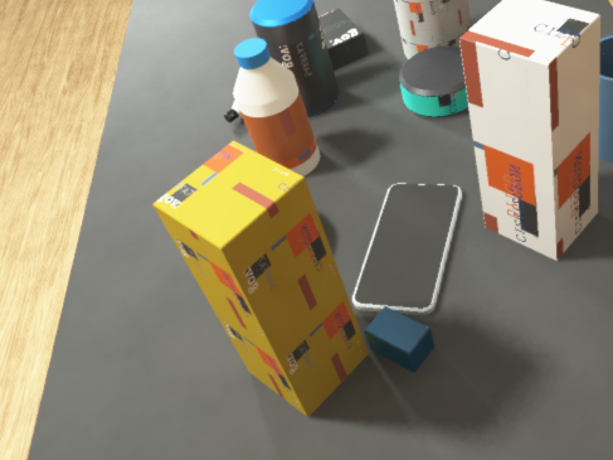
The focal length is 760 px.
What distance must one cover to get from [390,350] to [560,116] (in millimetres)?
215

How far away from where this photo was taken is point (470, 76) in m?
0.55

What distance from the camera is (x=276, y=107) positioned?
71.3 cm

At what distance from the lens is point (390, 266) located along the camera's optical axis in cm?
65.1

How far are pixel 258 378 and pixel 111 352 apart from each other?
145mm

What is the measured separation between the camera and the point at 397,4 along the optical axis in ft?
2.65

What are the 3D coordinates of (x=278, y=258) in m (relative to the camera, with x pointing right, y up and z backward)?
(-0.017, -0.018, -0.485)

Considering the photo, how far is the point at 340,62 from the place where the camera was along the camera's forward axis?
2.901ft

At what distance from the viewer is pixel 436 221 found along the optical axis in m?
0.67

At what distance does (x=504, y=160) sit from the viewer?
58.1 cm

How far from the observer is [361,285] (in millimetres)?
645

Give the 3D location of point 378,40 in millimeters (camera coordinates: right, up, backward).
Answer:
(86, 226, -908)

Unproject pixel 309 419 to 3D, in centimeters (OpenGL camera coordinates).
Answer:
(0.2, -14.3, -58.1)

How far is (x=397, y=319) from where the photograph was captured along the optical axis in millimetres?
588
